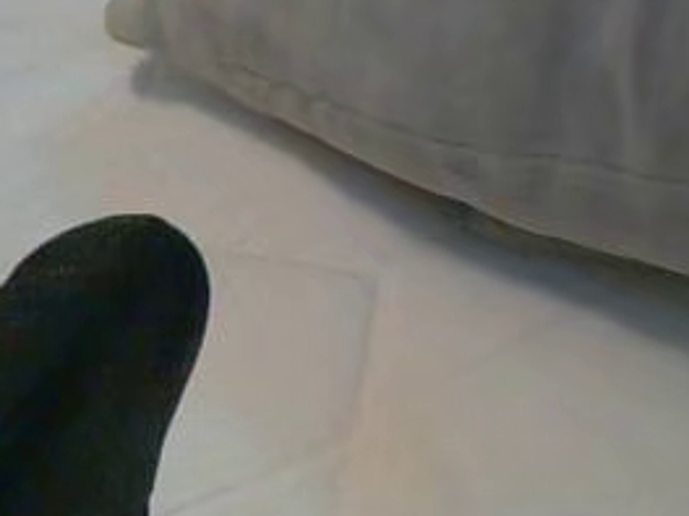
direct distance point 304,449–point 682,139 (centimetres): 12
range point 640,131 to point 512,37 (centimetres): 4
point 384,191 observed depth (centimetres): 33
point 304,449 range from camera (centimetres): 28
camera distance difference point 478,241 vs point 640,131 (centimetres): 9
